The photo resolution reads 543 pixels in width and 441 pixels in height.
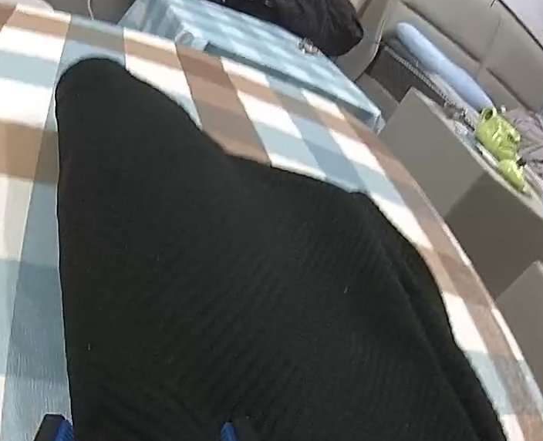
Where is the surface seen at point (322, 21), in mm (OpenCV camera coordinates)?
(285, -948, 2167)

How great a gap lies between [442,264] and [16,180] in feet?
1.50

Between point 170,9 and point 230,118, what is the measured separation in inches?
39.04

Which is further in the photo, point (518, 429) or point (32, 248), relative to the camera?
point (518, 429)

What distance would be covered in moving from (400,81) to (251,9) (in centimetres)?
143.1

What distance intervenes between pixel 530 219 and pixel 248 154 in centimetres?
93.5

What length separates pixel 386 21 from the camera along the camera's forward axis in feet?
10.26

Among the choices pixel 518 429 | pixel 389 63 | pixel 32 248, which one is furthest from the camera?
pixel 389 63

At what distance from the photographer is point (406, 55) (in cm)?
314.0

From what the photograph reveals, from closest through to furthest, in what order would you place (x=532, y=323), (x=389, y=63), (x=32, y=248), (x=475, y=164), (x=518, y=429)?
1. (x=32, y=248)
2. (x=518, y=429)
3. (x=532, y=323)
4. (x=475, y=164)
5. (x=389, y=63)

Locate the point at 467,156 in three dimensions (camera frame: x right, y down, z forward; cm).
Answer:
(43.8, -15.5, 100.0)

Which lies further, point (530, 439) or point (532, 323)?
point (532, 323)

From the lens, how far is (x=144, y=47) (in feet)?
1.93

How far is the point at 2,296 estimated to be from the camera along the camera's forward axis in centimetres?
20.7

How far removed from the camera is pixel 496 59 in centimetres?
359.0

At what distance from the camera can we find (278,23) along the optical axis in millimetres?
2036

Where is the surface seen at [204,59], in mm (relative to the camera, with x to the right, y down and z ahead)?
(-83, -229, 656)

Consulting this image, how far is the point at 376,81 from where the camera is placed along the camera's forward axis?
317.5 cm

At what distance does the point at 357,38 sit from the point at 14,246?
2379 mm

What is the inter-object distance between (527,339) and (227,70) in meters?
0.58

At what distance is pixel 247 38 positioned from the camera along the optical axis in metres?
1.42

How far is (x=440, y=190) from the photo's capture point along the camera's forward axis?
1.04 metres
